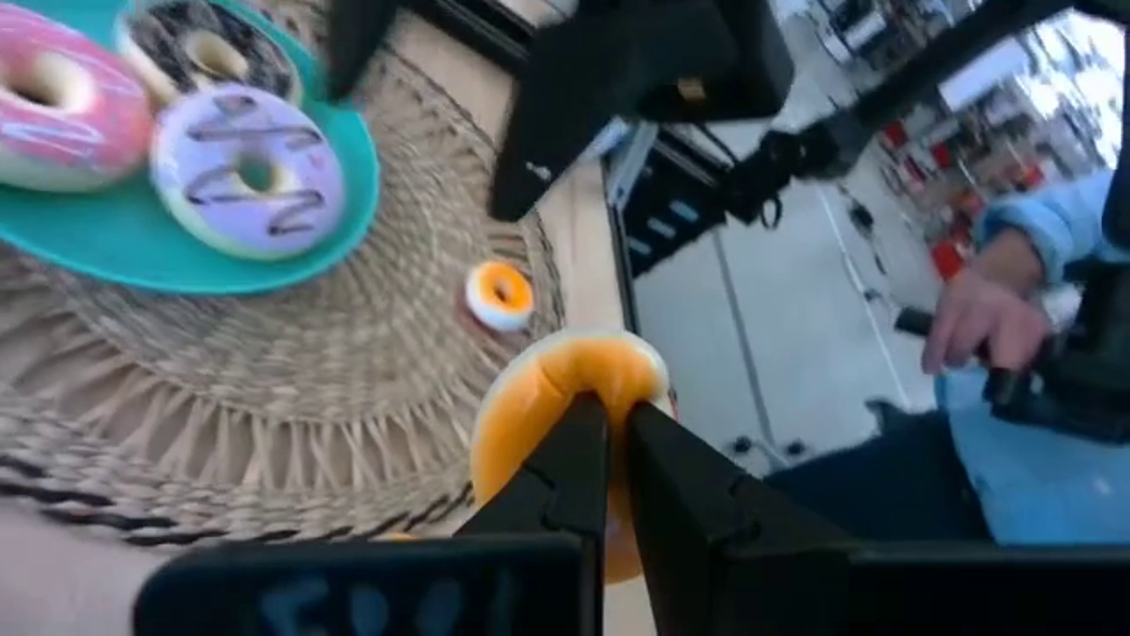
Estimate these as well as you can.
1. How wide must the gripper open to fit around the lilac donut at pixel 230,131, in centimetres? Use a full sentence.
The real width of the lilac donut at pixel 230,131 is roughly 8.1 cm.
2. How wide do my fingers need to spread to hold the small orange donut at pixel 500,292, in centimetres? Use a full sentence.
The estimated width of the small orange donut at pixel 500,292 is 4.7 cm.
